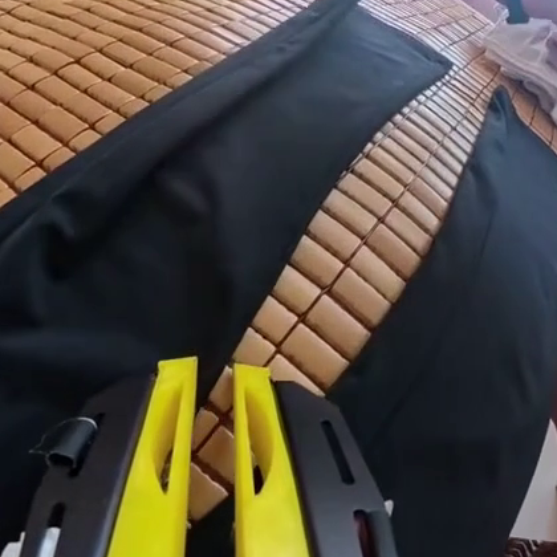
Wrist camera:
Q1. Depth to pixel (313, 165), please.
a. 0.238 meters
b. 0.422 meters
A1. a

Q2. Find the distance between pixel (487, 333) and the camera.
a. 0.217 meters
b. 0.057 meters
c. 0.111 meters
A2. a

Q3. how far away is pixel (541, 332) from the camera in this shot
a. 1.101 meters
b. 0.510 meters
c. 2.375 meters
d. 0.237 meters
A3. d

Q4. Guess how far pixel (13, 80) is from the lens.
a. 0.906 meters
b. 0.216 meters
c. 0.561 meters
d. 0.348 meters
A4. b

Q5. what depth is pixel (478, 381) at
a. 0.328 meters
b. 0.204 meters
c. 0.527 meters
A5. b

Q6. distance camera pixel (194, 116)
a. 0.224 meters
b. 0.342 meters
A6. a

